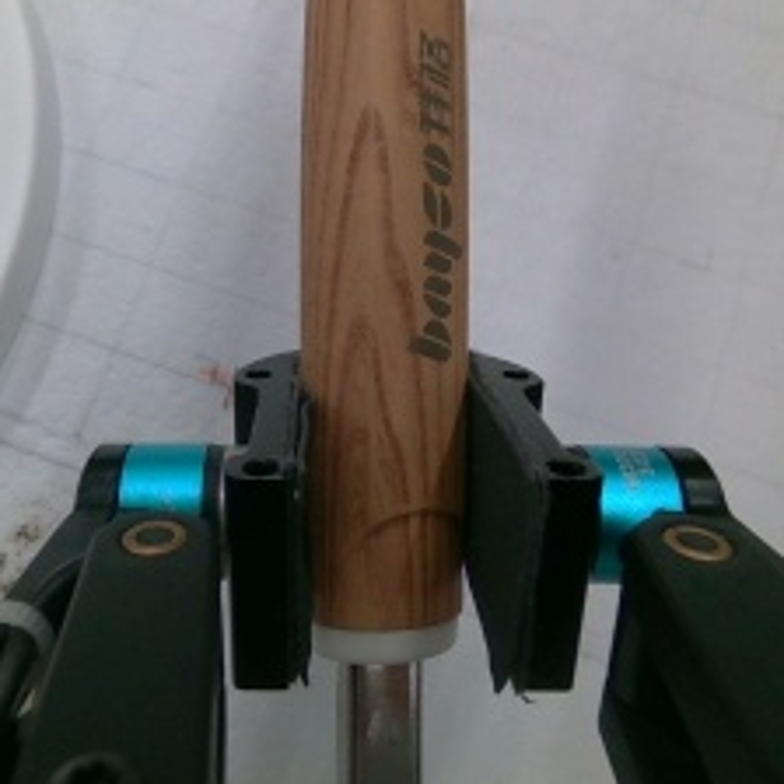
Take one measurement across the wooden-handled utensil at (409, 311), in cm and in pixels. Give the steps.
Physical size ≈ 2.0 cm
Endpoints: (302, 311), (467, 311)
Size in the image = 467 − 302 = 165 px
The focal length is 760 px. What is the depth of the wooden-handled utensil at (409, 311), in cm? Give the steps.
Depth = focal length × physical size / size in the image = 760 × 2.0 / 165 = 9.2 cm
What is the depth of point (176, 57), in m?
0.17
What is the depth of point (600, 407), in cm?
15.5
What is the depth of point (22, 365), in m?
0.16
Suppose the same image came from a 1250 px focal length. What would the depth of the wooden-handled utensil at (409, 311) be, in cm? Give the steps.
Depth = focal length × physical size / size in the image = 1250 × 2.0 / 165 = 15.2 cm
